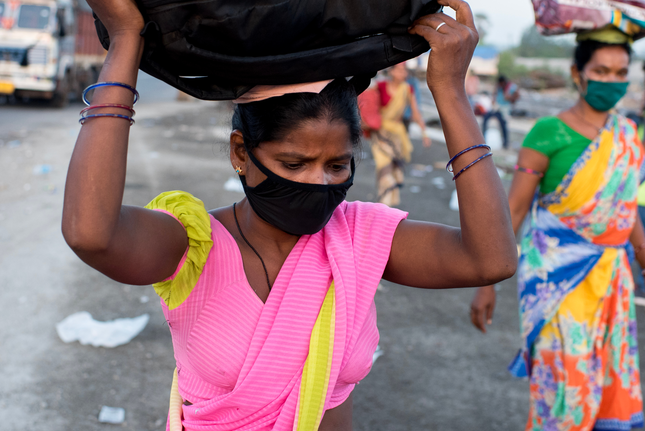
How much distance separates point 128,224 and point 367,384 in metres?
2.93

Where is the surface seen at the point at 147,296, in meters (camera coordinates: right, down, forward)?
(-1.18, 0.54, 5.11)

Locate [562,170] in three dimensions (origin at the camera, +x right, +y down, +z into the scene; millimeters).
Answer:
(959, -181, 2984)

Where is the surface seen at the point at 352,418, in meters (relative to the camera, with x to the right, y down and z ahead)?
(0.09, 0.58, 2.20)

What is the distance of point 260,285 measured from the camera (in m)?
1.63

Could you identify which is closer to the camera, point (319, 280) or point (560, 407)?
point (319, 280)

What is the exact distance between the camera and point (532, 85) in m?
39.7

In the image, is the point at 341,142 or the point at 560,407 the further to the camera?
the point at 560,407

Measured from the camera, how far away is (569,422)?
2.86 m

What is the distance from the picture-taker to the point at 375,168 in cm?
1076

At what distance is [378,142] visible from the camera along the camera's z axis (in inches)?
320

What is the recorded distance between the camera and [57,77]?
18.3 metres

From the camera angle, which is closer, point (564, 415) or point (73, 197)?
point (73, 197)

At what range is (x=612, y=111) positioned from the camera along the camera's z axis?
3195 mm

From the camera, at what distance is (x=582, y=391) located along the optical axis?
9.42ft

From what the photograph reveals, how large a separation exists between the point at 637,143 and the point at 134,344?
293 cm

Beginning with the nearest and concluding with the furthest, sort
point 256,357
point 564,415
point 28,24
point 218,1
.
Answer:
point 218,1 → point 256,357 → point 564,415 → point 28,24

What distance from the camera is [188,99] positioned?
2441 centimetres

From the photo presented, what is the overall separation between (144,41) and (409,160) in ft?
26.7

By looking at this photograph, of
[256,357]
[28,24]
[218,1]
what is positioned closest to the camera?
[218,1]

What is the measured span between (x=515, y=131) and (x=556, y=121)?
16.3m

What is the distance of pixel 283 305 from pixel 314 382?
0.16m

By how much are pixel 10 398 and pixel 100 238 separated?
2758 mm
